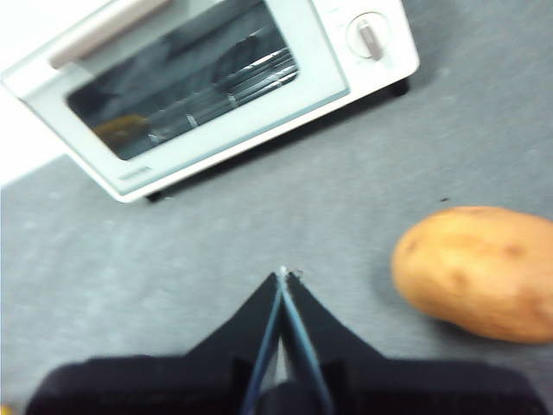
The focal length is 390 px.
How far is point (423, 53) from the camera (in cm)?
43.0
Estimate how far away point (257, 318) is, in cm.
9.6
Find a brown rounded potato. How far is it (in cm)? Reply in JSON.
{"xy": [473, 265], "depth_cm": 17.6}
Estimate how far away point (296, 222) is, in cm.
33.8
